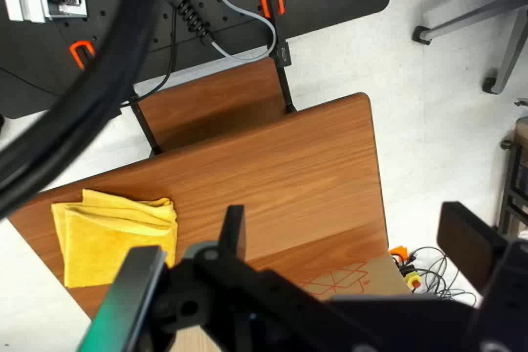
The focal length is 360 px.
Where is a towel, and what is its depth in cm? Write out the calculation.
Position in the image: (125, 234)
Opposite edges: (58, 243), (177, 222)
Span in the image = √((177 − 58)² + (243 − 222)²) = 121 px
Physical span ≈ 18.5 cm
Depth = focal length × physical span / span in the image = 360 × 18.5 / 121 = 55.0 cm
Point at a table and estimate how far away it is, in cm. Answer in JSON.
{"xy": [306, 171], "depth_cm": 59.0}
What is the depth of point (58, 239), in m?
0.57
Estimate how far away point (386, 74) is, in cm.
133.9
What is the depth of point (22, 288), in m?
1.48
